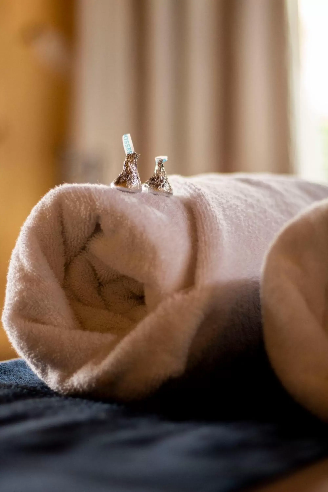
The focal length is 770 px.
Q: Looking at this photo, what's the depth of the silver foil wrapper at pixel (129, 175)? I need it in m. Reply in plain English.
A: The distance between the camera and the silver foil wrapper at pixel (129, 175) comes out to 0.547 m.
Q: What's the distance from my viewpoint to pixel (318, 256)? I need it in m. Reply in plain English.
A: Measured from the camera, pixel (318, 256) is 0.489 m away.
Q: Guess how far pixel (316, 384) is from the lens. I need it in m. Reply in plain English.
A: Judging by eye, pixel (316, 384) is 0.462 m from the camera.
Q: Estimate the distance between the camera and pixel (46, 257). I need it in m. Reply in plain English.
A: Relative to the camera, pixel (46, 257) sits at a depth of 0.537 m.
